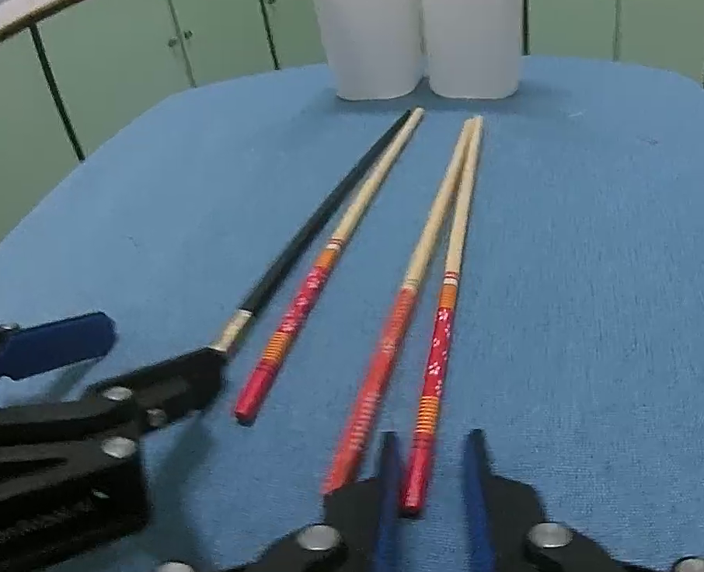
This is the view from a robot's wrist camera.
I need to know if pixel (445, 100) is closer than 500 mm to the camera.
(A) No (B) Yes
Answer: B
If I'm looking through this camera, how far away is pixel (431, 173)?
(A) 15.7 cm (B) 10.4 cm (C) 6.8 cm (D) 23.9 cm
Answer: D
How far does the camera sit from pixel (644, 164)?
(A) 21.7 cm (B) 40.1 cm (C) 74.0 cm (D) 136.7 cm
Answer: A
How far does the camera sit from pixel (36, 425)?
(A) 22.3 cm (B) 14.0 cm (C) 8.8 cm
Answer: C
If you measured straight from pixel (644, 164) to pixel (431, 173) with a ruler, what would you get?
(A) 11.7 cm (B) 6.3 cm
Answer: A
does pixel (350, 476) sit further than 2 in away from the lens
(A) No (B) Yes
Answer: B
